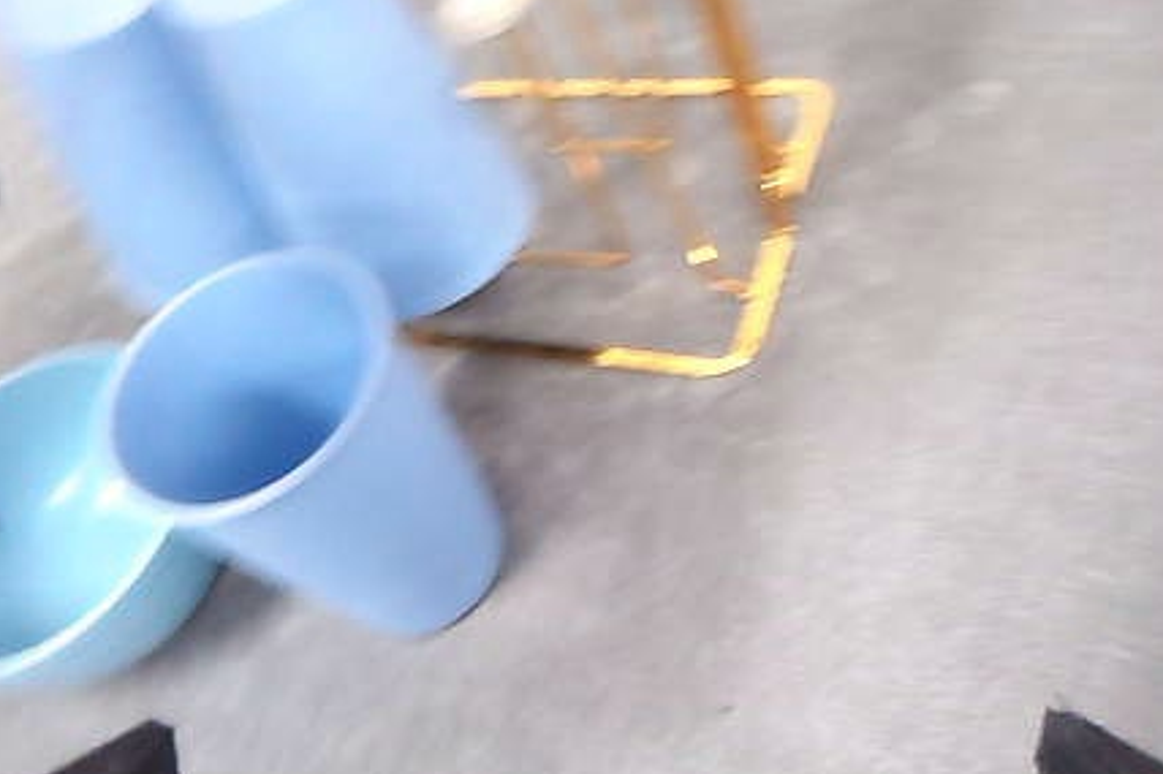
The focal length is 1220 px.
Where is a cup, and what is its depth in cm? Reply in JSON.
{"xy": [275, 425], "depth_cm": 36.9}
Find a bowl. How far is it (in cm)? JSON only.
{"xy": [72, 582], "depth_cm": 43.2}
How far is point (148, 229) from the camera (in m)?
0.41
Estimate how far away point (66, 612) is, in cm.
42.5
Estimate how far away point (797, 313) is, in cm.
40.2
